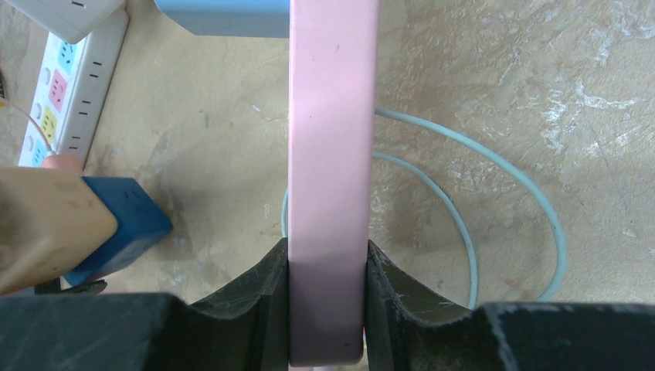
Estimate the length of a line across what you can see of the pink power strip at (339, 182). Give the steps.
Physical size: about 2.6 cm
Edges: (289, 182), (369, 183)
Apparent size = sqrt((369 - 289)^2 + (183 - 182)^2) = 80 px
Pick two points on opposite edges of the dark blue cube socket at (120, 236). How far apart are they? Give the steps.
Physical size: about 7.5 cm
Edges: (114, 271), (132, 178)
Apparent size = sqrt((132 - 114)^2 + (271 - 178)^2) = 95 px
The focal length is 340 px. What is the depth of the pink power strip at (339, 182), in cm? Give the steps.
Distance = focal length * physical size / apparent size = 340 * 2.6 / 80 = 11.1 cm
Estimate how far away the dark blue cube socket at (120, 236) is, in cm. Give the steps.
Distance = focal length * physical size / apparent size = 340 * 7.5 / 95 = 26.8 cm
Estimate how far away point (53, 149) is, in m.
0.345
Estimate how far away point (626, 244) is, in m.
0.137
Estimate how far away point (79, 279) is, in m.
0.232
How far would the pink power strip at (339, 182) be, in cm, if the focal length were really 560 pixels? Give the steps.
Distance = focal length * physical size / apparent size = 560 * 2.6 / 80 = 18.2 cm
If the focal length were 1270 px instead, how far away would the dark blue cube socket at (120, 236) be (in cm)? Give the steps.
Distance = focal length * physical size / apparent size = 1270 * 7.5 / 95 = 100.3 cm
